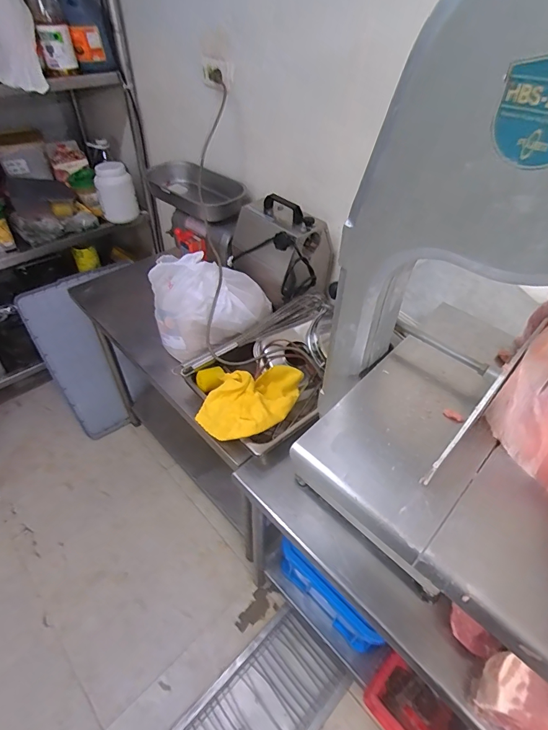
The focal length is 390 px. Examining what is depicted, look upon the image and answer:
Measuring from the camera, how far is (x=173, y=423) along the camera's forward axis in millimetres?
1868

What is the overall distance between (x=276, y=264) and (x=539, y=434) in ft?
2.656

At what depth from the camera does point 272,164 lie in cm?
125.5

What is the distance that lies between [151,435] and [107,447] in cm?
30.6

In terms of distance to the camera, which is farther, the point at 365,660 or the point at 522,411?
the point at 365,660

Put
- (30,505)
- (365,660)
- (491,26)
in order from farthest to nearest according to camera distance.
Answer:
(30,505), (365,660), (491,26)

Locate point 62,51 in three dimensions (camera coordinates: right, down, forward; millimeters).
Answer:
(-781, -1161, 1444)

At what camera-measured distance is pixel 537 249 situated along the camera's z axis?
326 millimetres

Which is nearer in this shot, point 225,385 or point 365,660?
point 225,385

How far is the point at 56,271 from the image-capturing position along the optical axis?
2042 mm

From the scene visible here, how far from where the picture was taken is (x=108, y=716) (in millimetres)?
1275

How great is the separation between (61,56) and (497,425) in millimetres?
1870

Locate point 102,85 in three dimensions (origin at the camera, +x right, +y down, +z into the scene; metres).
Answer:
(-0.679, -1.108, 1.546)

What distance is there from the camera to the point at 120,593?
62.20 inches

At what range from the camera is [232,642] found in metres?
1.386

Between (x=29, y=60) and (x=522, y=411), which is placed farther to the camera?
(x=29, y=60)

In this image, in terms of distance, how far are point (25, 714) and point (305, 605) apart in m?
0.993

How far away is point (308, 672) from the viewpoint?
1393 millimetres

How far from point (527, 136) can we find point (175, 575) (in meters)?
1.796

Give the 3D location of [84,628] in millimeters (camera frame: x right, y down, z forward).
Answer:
(-729, 1015, 1502)

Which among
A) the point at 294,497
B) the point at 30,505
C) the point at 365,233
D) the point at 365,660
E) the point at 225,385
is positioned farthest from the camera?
the point at 30,505

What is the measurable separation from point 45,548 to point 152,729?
80.9cm

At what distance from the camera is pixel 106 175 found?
1.768 metres
